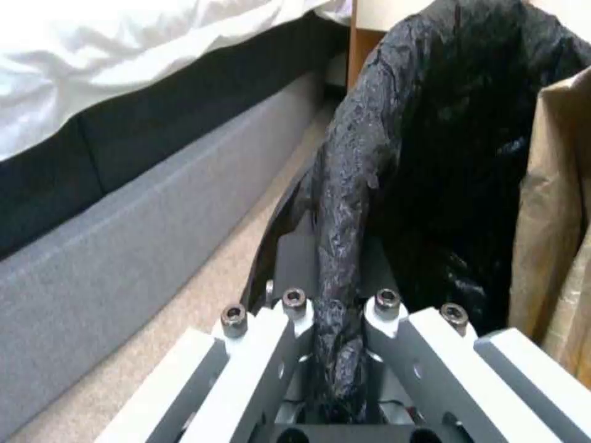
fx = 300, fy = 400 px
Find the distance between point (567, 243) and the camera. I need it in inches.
6.1 in
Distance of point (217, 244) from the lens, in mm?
661 mm
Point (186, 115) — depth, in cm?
53.6 cm
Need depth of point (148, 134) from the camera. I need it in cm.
48.2 cm
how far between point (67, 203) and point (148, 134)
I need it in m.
0.137 m
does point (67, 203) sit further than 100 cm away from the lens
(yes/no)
no
